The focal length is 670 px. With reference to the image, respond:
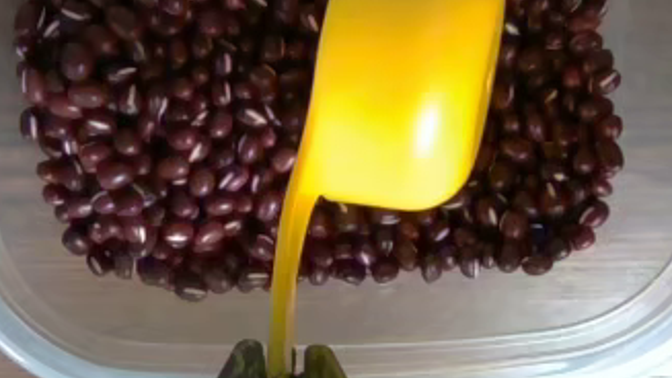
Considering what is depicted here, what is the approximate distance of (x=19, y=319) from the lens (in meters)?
0.219

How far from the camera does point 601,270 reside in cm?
20.8

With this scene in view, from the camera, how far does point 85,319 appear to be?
21.8cm

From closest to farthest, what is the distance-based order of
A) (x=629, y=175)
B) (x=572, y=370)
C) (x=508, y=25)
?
(x=508, y=25) → (x=629, y=175) → (x=572, y=370)

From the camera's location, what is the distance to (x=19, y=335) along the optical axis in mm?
221

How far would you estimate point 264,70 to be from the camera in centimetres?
17.0

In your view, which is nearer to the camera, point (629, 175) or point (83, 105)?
point (83, 105)

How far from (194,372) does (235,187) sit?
0.078 meters

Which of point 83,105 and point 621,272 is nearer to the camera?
point 83,105

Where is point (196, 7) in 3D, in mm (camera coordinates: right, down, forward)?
(-37, -48, 171)

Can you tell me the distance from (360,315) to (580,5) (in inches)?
4.39

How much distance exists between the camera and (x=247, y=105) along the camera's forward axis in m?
0.172

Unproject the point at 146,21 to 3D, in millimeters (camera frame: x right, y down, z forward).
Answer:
(-50, -44, 170)

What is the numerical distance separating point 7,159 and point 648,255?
0.197 metres

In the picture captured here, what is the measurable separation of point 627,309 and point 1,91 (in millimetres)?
202

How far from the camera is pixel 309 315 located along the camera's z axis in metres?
0.215

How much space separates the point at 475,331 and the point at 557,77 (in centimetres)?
8.6

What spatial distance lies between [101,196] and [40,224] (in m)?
0.041

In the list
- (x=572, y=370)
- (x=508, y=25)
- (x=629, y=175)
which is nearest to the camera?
(x=508, y=25)

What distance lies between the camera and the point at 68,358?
224mm

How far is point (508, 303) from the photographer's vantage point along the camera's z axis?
8.35 inches

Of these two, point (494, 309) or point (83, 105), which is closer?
point (83, 105)

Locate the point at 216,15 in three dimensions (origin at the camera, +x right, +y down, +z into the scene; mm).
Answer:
(-31, -45, 170)
